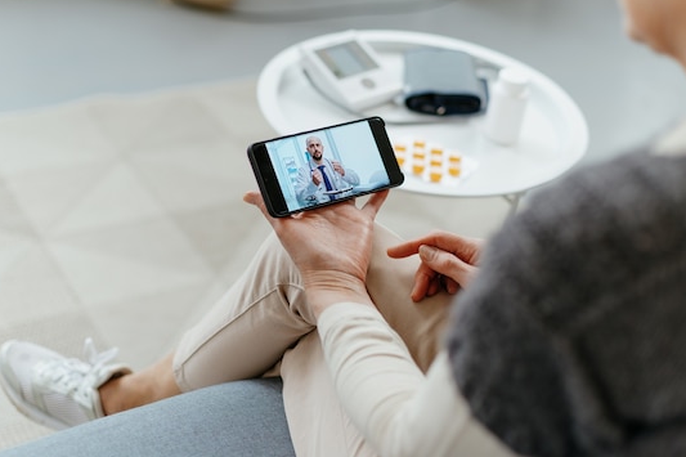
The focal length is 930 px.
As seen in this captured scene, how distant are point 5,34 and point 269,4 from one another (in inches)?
29.5

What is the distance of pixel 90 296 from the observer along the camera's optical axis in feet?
5.35

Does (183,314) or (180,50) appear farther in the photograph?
(180,50)

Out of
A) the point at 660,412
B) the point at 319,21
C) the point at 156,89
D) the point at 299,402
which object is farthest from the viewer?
the point at 319,21

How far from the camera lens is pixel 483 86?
64.3 inches

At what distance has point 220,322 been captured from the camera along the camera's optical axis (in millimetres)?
1126

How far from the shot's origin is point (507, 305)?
0.57m

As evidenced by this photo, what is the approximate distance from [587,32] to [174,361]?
201cm

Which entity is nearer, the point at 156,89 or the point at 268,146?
the point at 268,146

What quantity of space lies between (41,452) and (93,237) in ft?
2.81

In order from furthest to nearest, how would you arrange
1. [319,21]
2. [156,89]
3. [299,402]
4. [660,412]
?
[319,21] → [156,89] → [299,402] → [660,412]

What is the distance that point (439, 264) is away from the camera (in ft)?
3.30

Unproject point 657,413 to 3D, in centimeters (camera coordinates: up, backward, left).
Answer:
(-11, -56, -19)

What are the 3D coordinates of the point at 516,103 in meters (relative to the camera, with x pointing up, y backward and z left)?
(0.20, -1.51, -0.28)

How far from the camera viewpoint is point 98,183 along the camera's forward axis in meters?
1.91

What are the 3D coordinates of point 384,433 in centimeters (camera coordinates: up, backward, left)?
(-17, -77, -3)

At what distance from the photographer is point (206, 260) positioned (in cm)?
175

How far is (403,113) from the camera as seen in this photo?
5.26 ft

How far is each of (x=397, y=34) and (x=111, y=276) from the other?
710 mm

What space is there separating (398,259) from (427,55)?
27.0 inches

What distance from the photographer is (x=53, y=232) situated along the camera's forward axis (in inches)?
69.4

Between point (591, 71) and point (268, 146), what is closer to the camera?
point (268, 146)

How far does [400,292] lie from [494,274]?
44cm
